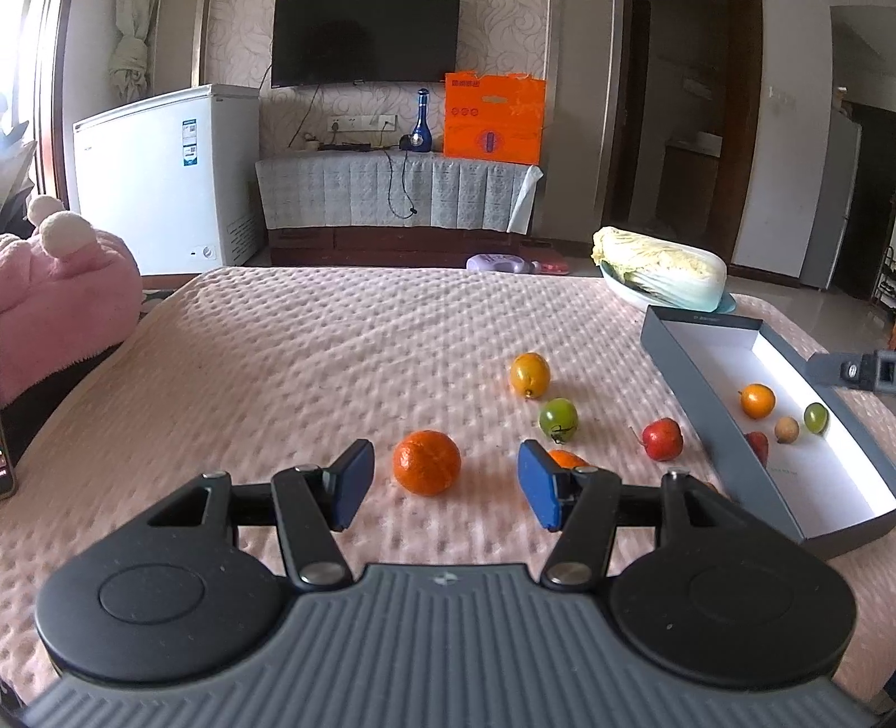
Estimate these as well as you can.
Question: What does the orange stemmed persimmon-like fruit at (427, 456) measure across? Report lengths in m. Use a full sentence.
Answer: From the image, the width of the orange stemmed persimmon-like fruit at (427, 456) is estimated at 0.040 meters.

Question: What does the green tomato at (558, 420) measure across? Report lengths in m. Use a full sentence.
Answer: From the image, the width of the green tomato at (558, 420) is estimated at 0.029 meters.

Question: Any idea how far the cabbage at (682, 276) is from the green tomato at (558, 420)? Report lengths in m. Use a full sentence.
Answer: As the crow flies, the cabbage at (682, 276) to the green tomato at (558, 420) is 0.325 meters.

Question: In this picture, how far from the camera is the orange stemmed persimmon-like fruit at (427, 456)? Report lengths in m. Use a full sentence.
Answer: By my estimate, the orange stemmed persimmon-like fruit at (427, 456) is 0.231 meters from the camera.

